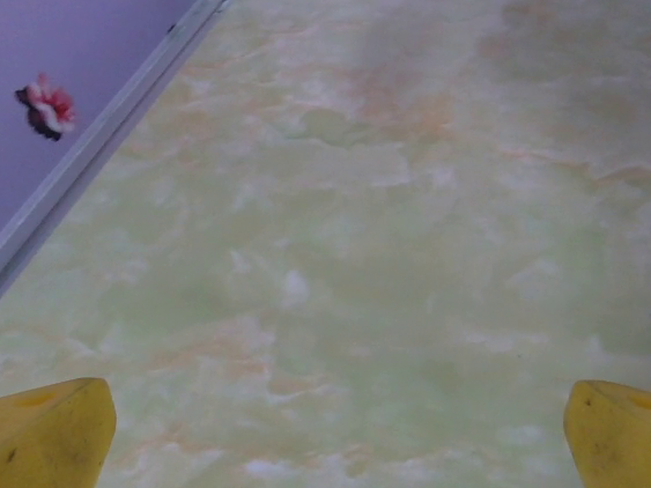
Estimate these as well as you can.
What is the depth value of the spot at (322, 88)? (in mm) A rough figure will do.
269
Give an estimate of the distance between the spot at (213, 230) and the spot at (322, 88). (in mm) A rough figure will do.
113
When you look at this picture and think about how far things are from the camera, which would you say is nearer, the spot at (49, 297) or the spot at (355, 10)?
spot at (49, 297)
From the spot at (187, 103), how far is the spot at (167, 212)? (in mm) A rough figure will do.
87
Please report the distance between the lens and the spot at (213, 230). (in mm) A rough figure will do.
217
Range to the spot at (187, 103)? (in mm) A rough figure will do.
278
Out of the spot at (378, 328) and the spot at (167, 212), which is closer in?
spot at (378, 328)
